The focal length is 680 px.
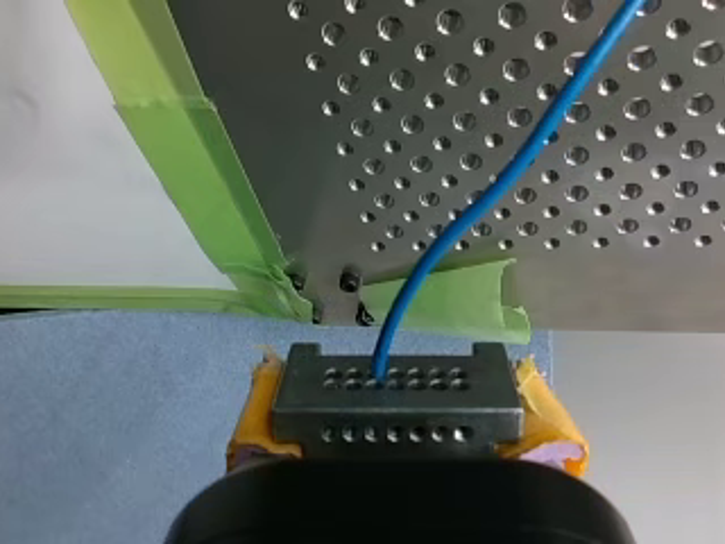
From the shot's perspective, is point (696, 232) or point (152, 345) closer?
point (696, 232)

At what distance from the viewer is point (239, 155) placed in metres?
0.298

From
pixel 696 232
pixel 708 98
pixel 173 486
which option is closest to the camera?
pixel 708 98

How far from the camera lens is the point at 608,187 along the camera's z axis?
273 mm

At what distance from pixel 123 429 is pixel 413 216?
321 mm

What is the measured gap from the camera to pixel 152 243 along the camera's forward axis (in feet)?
1.206

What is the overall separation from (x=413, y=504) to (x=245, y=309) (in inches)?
13.21

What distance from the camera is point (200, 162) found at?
1.008ft

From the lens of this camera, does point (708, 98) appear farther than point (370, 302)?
No

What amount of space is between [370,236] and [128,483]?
0.352 m

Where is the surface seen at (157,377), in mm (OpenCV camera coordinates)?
(-142, 73, 478)

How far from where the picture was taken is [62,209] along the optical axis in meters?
0.359

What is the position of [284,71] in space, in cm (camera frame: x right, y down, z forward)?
(-2.9, -7.5, 25.8)

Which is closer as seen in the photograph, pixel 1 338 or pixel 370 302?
pixel 370 302

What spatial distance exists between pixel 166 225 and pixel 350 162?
11.6 cm

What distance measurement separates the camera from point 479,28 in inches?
8.99

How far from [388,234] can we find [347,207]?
0.080ft

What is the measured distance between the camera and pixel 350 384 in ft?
0.390

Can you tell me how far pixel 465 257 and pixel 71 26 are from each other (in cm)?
19.0

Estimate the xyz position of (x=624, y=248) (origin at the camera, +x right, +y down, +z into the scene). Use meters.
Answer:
(0.116, -0.011, 0.299)

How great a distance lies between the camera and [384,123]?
0.267 m

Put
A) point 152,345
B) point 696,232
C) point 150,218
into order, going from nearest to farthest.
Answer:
point 696,232 → point 150,218 → point 152,345

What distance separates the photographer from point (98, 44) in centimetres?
26.8
